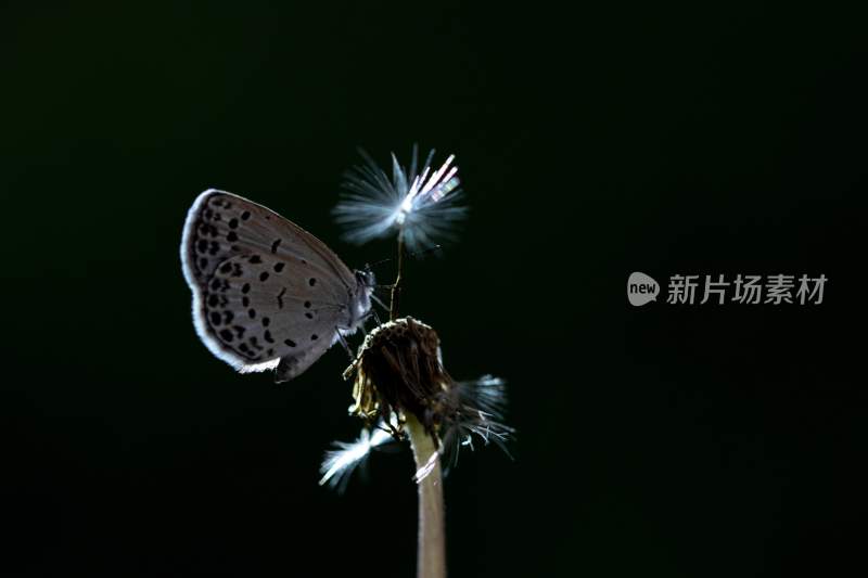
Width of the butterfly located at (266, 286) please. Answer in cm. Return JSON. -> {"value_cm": 1.3}
